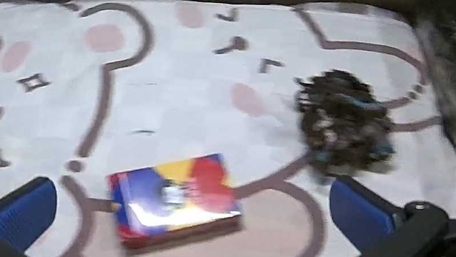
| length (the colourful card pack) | 9.1 cm |
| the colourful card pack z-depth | 31.3 cm |
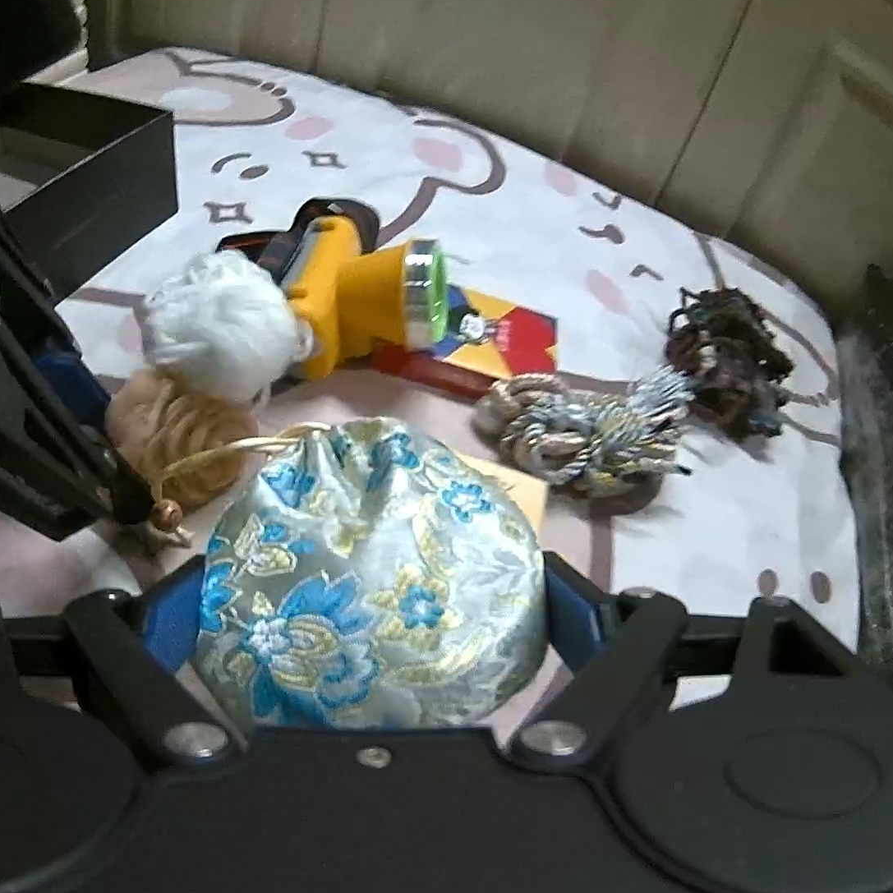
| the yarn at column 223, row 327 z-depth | 20.9 cm |
